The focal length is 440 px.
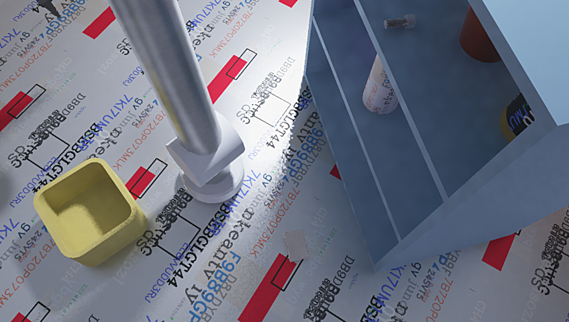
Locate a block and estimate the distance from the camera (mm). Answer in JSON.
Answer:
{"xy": [296, 245], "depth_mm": 730}

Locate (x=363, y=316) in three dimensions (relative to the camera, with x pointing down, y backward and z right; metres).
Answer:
(0.250, -0.708, 0.127)

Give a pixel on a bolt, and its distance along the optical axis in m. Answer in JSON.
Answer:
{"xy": [401, 22], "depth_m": 0.499}

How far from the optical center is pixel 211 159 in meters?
0.664

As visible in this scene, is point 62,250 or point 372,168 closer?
point 372,168

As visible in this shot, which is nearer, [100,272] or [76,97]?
[100,272]

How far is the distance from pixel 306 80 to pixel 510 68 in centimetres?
60.4

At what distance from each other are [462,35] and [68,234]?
2.199 feet

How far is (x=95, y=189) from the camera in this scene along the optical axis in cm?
77.9

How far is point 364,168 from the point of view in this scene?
801 mm

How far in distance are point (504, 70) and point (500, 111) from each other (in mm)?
55

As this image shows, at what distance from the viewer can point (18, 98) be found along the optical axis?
0.853m

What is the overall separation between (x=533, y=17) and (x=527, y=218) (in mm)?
414

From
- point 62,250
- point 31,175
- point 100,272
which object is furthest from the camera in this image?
point 31,175

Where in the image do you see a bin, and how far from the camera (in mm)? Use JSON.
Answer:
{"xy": [90, 212], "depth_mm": 761}

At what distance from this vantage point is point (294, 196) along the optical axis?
788mm

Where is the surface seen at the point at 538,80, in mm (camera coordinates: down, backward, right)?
(-52, -282, 163)

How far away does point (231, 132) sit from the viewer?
2.209 feet

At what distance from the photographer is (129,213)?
763 mm

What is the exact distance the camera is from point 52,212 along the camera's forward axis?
74.1cm
